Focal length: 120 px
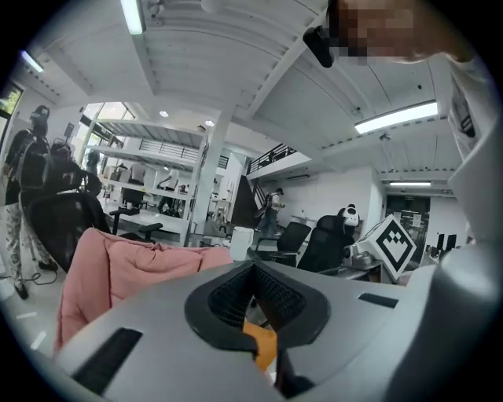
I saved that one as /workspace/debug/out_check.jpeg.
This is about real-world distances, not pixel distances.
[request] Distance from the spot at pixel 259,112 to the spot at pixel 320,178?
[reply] Roughly 2.95 meters in a straight line.
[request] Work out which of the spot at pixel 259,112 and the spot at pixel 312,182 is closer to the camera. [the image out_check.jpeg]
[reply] The spot at pixel 259,112 sits closer.
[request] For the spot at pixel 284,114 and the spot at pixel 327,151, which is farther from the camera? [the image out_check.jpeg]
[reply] the spot at pixel 327,151
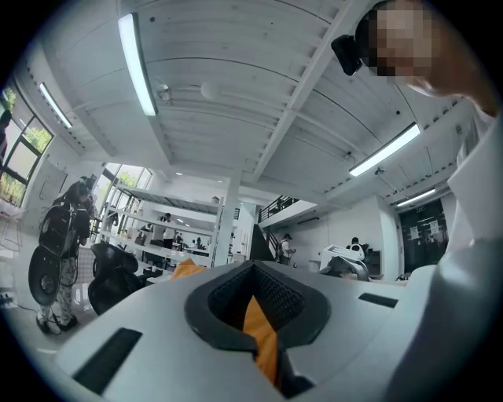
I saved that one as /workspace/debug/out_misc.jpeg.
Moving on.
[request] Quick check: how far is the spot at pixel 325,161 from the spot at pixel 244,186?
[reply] Somewhere around 1.69 meters.
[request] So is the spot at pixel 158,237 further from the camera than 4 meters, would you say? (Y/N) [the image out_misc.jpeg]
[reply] N.
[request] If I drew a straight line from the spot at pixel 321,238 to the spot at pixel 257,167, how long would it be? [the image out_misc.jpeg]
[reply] The distance is about 3.44 meters.
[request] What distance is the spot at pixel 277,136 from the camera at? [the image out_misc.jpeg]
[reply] The camera is 1.45 meters from the spot at pixel 277,136.
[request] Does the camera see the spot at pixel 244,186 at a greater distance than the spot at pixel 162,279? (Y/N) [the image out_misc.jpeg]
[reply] Y.
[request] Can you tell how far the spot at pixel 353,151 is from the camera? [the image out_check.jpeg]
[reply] Roughly 2.11 meters.
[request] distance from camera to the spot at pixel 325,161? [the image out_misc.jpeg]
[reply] I'd estimate 1.88 meters.
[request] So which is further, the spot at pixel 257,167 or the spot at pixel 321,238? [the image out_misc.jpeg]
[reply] I think the spot at pixel 321,238.
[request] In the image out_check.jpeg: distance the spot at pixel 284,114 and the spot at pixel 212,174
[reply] Close to 1.69 meters.
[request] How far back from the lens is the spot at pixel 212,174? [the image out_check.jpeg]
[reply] Estimated at 1.85 meters.
